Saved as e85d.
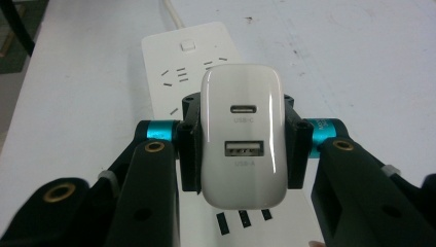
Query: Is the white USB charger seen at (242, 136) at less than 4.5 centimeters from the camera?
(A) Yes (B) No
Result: (B) No
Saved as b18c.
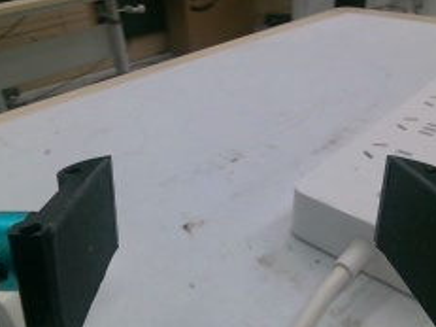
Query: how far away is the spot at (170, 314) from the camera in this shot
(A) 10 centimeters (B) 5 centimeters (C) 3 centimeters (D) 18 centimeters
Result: (D) 18 centimeters
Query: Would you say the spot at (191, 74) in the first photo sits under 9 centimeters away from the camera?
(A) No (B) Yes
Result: (A) No
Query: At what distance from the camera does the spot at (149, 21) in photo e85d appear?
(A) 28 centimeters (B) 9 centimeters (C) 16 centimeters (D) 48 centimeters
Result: (A) 28 centimeters
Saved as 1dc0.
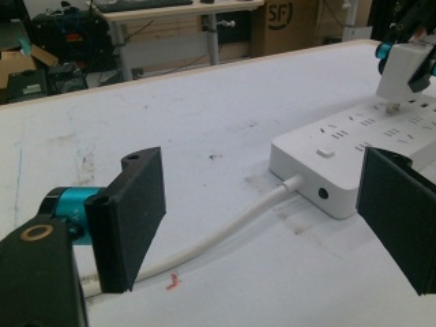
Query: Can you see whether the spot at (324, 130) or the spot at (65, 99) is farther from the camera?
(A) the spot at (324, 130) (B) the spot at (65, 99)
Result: (B) the spot at (65, 99)
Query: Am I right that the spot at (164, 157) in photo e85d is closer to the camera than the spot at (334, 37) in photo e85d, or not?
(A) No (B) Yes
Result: (B) Yes
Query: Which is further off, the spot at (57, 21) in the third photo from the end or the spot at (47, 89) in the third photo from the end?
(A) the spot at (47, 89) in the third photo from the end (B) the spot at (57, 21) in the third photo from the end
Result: (B) the spot at (57, 21) in the third photo from the end
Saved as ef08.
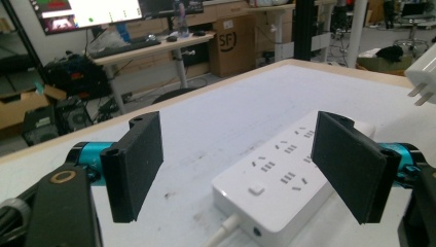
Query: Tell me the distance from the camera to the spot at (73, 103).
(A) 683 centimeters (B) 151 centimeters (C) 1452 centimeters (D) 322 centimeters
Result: (B) 151 centimeters
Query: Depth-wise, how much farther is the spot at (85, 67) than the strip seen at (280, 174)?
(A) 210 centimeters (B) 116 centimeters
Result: (A) 210 centimeters
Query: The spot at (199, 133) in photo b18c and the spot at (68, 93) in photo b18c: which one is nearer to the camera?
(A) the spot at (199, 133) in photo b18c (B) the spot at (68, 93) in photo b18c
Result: (A) the spot at (199, 133) in photo b18c
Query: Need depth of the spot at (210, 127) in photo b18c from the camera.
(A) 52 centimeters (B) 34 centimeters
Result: (B) 34 centimeters
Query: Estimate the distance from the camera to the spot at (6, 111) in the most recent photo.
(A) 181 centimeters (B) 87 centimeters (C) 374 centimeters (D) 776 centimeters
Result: (A) 181 centimeters
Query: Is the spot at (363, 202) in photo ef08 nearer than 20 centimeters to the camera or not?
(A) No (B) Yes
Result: (B) Yes
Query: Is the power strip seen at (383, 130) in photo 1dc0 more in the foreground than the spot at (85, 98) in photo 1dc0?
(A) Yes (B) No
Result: (A) Yes
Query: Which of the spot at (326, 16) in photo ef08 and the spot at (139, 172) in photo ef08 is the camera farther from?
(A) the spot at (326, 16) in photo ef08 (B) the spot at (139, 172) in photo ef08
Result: (A) the spot at (326, 16) in photo ef08
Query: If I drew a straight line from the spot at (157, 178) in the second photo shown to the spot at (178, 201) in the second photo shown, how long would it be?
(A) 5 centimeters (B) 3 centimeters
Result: (B) 3 centimeters
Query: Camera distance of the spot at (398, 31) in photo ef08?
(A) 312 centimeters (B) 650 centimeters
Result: (A) 312 centimeters
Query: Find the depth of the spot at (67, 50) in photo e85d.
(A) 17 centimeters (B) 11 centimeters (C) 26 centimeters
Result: (C) 26 centimeters
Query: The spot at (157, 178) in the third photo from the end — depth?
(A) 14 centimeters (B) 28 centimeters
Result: (B) 28 centimeters
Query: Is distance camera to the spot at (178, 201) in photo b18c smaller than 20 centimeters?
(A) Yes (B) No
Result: (B) No
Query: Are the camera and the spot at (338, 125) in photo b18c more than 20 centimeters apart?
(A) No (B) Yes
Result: (B) Yes
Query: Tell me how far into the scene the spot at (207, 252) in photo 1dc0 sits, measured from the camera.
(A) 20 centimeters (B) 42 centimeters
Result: (A) 20 centimeters
